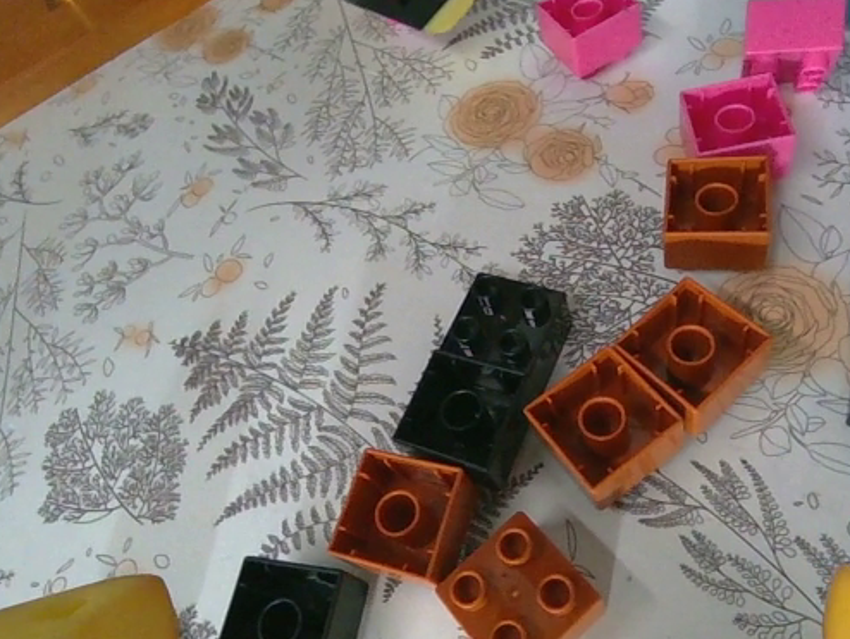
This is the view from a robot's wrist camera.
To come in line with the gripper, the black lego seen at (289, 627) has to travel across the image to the right.
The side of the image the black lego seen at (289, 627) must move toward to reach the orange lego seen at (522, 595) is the right.
